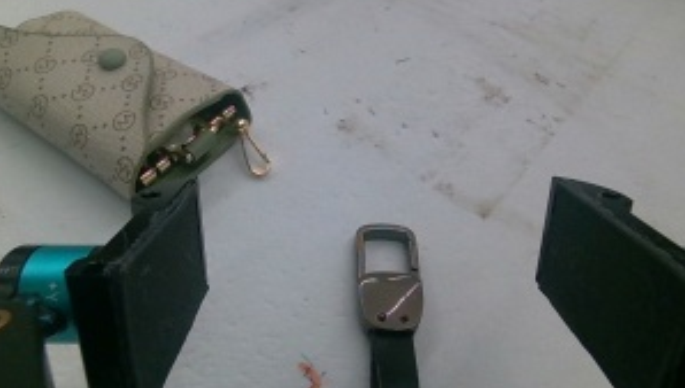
Query: Please tell me the depth of the beige key pouch located at <99, 97> as seen from the camera. No need to be exact. Say it as you would aloud.
Result: eighteen centimetres
Query: How much extra depth does the point at <481, 3> have over the point at <304, 285>? No need to be exact. Say it as you would aloud.
Result: thirteen centimetres
Query: Tell me the distance between the beige key pouch located at <99, 97> and the point at <304, 285>. No need to be exact. Say it as you would aloud.
Result: ten centimetres
Query: the white mat located at <532, 67> vs the point at <589, 242>, which is further away
Result: the white mat located at <532, 67>
